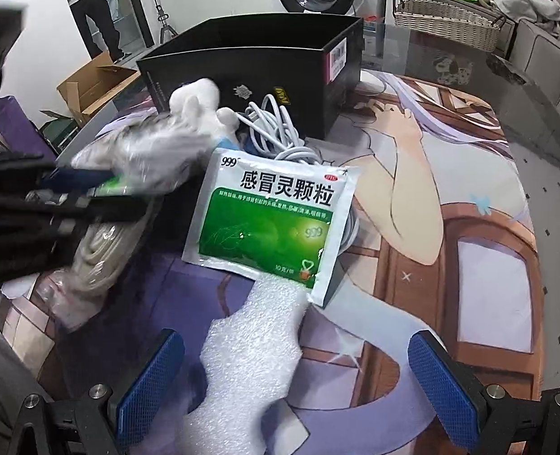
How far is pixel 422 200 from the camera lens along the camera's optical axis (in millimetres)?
159

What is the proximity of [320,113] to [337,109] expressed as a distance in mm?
36

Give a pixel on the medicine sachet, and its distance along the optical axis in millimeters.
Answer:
(274, 219), 141 millimeters

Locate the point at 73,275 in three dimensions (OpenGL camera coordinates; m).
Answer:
(-0.117, -0.023, -0.122)

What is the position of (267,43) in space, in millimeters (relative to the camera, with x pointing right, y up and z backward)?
(-16, 193, -241)

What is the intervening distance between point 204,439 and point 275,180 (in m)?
0.126

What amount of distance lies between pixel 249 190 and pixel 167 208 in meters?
0.069

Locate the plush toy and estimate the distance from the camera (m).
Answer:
(197, 101), 0.169 m

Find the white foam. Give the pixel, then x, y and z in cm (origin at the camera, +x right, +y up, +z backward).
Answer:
(246, 371), at (-1.4, -5.6, -9.7)

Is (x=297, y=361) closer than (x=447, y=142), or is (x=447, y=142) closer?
(x=297, y=361)

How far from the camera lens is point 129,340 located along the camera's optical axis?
0.131 metres

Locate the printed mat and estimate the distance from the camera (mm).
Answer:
[485, 260], 131 mm

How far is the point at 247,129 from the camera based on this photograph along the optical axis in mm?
181

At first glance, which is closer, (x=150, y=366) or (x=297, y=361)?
(x=150, y=366)

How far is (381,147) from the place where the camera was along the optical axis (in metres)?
0.190

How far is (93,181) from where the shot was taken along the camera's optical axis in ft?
0.383

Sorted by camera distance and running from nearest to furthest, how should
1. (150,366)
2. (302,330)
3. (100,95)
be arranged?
(150,366) < (302,330) < (100,95)

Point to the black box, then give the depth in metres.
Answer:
(246, 62), 0.164 metres

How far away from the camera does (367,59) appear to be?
1.165 metres

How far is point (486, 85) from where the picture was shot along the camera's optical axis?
2.830ft

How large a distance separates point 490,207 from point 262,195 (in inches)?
6.09

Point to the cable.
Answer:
(278, 124)

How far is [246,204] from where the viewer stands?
14.6 cm
